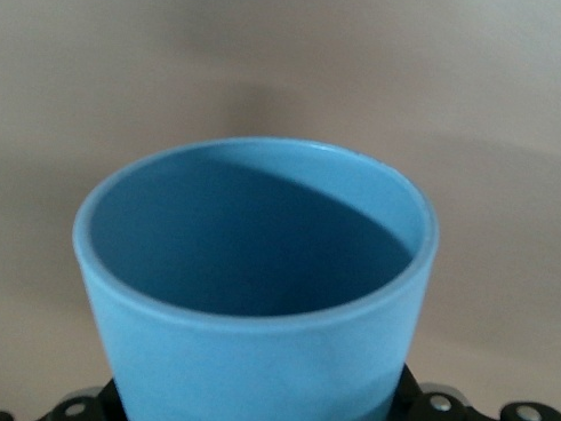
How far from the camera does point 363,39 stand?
19.6cm

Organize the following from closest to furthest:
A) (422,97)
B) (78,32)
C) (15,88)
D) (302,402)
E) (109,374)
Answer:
(302,402) → (422,97) → (78,32) → (15,88) → (109,374)

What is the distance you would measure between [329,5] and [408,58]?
1.69 inches

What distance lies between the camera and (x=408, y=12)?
7.32 inches

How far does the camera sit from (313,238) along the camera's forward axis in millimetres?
142

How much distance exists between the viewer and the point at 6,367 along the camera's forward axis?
1.220 ft

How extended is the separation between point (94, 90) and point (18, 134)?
6.3 centimetres

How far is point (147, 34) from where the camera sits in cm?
21.8

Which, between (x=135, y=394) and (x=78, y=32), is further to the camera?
(x=78, y=32)

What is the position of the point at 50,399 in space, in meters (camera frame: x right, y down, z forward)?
(-0.188, 0.155, 0.376)

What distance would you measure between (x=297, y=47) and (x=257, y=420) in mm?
165

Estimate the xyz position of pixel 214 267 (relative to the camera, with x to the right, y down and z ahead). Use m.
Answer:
(-0.021, 0.018, 0.144)

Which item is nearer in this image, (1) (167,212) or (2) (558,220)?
(1) (167,212)

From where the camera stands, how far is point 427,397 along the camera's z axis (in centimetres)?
11.2

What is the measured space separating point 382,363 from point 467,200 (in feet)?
0.485

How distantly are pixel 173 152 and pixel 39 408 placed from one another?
36.2 centimetres

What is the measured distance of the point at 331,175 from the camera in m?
0.132

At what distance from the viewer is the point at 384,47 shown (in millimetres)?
195

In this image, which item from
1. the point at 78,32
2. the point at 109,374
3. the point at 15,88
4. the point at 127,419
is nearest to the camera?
the point at 127,419

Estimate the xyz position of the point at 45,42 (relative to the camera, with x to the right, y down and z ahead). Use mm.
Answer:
(-125, -89, 234)

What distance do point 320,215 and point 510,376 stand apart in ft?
0.657

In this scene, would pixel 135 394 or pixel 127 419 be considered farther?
pixel 127 419

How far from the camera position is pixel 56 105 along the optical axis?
0.820ft
